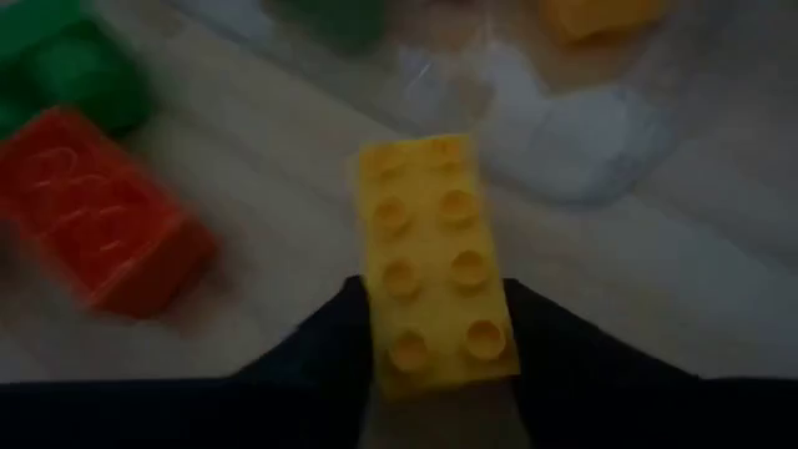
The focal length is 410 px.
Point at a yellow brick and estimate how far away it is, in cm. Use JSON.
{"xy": [442, 329], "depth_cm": 8.4}
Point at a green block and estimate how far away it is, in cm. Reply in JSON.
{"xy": [65, 66], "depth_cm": 10.9}
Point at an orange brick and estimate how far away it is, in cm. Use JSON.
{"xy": [106, 228], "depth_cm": 9.0}
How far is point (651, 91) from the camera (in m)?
0.11
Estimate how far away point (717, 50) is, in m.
0.12
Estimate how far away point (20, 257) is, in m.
0.11
